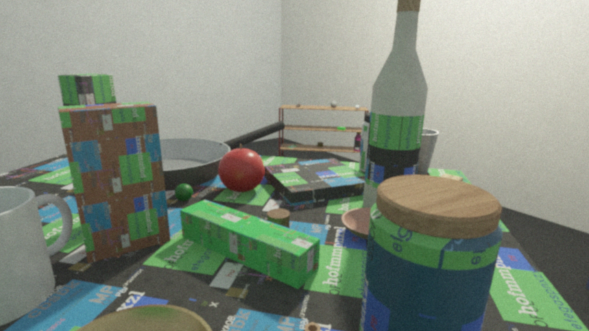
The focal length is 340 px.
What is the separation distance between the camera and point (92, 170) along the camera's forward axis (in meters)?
0.359

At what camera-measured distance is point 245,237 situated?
0.372 metres

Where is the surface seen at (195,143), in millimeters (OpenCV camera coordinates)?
(-225, -50, 771)

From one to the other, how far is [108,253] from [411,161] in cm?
40.8

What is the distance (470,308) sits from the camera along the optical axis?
22.2 cm

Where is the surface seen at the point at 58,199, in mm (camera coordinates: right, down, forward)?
(-251, 36, 360)

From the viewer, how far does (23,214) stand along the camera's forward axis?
0.974 ft

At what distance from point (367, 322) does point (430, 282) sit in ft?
0.238

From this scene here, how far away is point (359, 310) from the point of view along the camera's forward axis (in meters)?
0.320

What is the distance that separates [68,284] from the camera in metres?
0.347

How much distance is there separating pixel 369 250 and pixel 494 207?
8.8cm

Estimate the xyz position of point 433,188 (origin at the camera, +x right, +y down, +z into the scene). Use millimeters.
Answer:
(101, 16, 250)

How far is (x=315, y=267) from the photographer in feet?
1.220

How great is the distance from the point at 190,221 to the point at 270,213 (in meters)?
0.099

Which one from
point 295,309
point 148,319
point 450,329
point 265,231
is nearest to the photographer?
point 450,329

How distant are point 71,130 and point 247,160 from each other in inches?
10.38

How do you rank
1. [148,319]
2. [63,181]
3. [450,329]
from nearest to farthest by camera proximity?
[450,329] < [148,319] < [63,181]

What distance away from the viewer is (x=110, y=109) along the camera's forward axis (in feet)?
1.163

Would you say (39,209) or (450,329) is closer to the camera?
(450,329)

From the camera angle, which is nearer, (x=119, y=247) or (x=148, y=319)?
(x=148, y=319)

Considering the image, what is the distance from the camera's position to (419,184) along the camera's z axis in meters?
0.257

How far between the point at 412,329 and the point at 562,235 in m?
2.648

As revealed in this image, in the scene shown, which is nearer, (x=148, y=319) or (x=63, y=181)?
(x=148, y=319)
